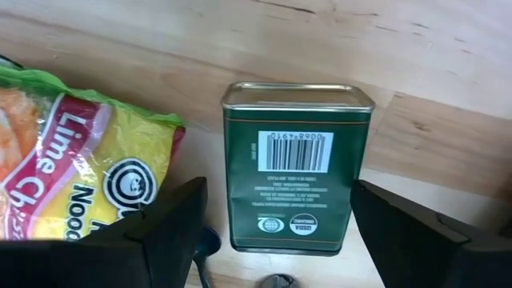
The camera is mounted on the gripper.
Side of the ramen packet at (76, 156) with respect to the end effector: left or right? Left.
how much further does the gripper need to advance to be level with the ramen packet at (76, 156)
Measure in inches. Approximately 0.4 inches.
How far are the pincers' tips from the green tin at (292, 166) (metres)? Approximately 0.010 metres.
